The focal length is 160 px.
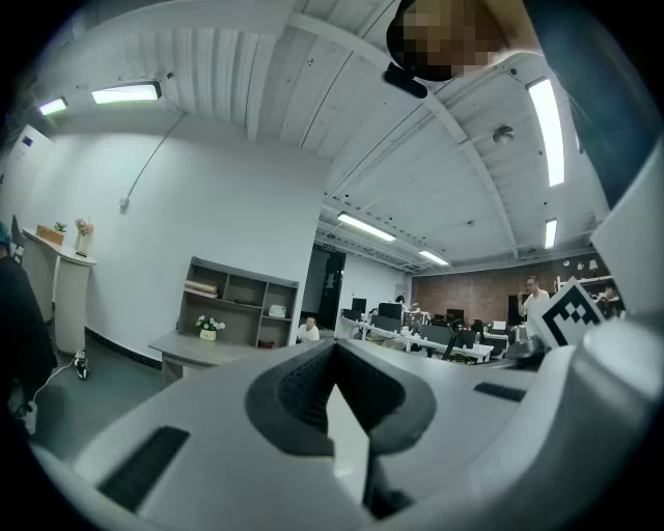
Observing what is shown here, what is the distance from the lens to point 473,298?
3.530m

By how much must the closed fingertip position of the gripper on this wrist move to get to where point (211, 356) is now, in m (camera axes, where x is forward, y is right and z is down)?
(0.612, -0.744, 0.491)

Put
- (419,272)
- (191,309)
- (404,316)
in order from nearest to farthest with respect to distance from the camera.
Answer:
(191,309) → (404,316) → (419,272)

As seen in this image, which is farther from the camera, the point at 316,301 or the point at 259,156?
the point at 316,301

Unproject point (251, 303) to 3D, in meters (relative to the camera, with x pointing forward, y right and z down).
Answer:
(1.150, -0.653, 0.298)

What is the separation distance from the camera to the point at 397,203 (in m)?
2.351

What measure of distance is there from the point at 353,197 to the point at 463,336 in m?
2.543

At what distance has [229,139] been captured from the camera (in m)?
1.179

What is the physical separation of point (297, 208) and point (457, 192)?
85.58 inches

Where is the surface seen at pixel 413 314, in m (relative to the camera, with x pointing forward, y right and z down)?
(2.514, 1.417, 0.858)

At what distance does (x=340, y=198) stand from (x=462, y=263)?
4244 mm

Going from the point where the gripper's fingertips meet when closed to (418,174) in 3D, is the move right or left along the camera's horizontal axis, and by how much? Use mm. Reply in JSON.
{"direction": "right", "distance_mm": 1059}

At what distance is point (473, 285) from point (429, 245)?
199.7 centimetres

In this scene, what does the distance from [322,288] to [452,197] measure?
156.89 inches

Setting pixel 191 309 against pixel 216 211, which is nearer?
pixel 191 309

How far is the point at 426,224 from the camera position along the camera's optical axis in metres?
2.723

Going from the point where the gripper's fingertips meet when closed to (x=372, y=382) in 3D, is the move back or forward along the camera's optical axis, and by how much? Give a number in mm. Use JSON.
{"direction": "back", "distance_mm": 39}

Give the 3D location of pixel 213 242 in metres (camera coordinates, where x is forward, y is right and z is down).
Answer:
(1.086, -0.979, -0.198)

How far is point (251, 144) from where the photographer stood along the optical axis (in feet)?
4.227

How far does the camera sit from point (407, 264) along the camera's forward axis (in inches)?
186.81

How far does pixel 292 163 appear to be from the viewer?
1.483 metres

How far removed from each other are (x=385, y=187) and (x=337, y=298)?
122.68 inches

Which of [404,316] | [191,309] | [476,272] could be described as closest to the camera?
[191,309]

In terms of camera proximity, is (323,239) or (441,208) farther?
(323,239)

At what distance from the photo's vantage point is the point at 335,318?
4.199 metres

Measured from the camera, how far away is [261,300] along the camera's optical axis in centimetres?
123.0

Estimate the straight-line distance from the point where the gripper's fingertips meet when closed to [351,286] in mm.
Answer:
4397
